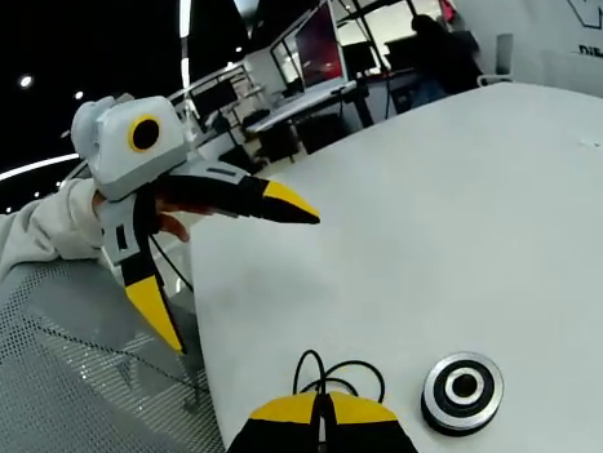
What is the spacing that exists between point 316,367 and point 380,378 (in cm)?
4.5

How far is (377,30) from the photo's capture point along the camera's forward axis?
8.984 ft

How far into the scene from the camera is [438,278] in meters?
0.18

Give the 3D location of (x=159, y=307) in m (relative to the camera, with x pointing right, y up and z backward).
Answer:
(-0.089, -0.048, -0.148)

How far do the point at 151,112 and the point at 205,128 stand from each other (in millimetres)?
3515

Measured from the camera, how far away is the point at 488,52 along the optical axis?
4.694ft

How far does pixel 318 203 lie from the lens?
1.205 ft

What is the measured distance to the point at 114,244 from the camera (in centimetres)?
15.7

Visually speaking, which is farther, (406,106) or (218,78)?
(218,78)

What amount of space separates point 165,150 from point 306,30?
2.340 feet

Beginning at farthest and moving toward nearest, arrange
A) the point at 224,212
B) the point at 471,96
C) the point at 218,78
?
the point at 218,78 > the point at 471,96 > the point at 224,212

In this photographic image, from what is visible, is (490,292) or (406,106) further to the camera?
(406,106)

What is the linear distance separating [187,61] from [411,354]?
15.918ft

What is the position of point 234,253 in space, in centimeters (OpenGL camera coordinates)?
(-8.7, -3.4, -34.4)

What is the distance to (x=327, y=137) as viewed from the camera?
2249 mm

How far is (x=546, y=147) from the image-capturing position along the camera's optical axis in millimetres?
270

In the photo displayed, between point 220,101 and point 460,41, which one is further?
point 220,101

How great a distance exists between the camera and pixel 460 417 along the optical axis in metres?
0.09

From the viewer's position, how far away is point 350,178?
1.300ft

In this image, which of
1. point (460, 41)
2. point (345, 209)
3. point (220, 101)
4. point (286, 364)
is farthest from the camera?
point (220, 101)

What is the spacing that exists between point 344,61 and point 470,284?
0.56 metres

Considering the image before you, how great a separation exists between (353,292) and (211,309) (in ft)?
0.49

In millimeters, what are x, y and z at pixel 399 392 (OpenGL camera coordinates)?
(55, -93, -126)
